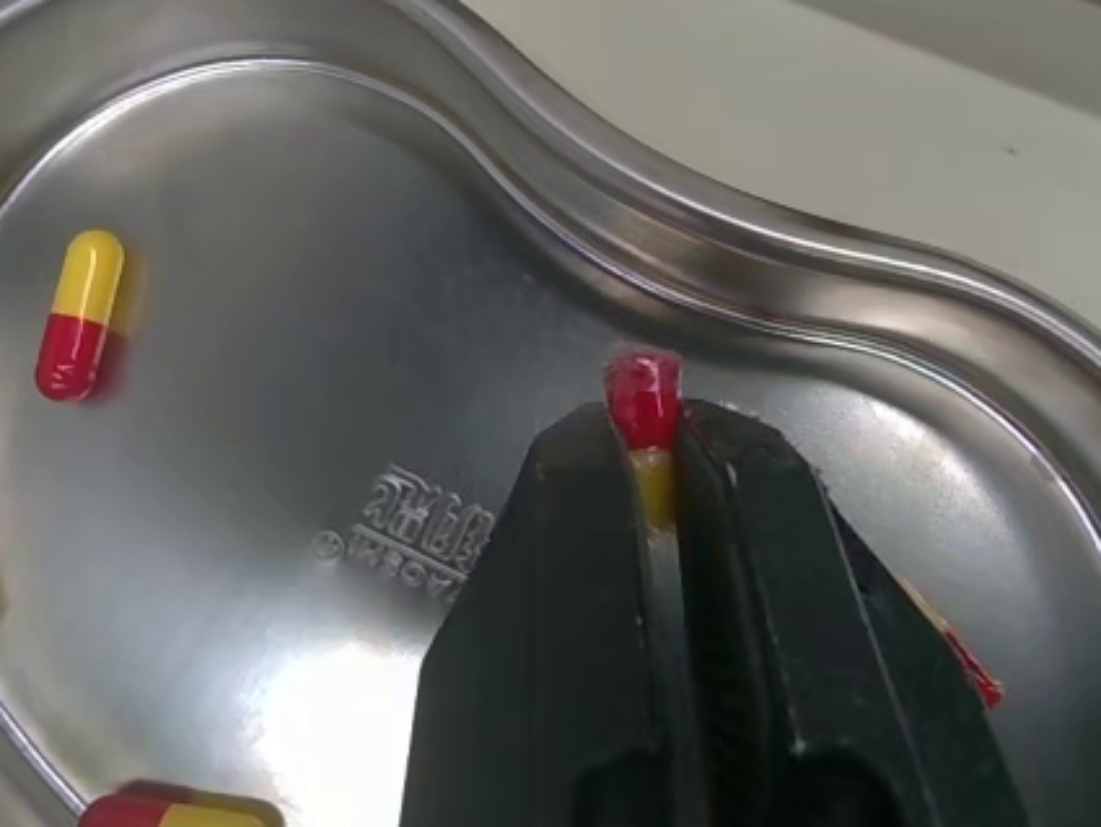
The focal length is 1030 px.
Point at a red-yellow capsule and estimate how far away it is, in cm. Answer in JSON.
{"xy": [81, 309], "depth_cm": 12.9}
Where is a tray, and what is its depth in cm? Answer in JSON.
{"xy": [397, 247], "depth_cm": 13.4}
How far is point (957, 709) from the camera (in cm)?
6.2
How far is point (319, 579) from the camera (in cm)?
12.9
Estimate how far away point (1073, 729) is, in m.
0.114
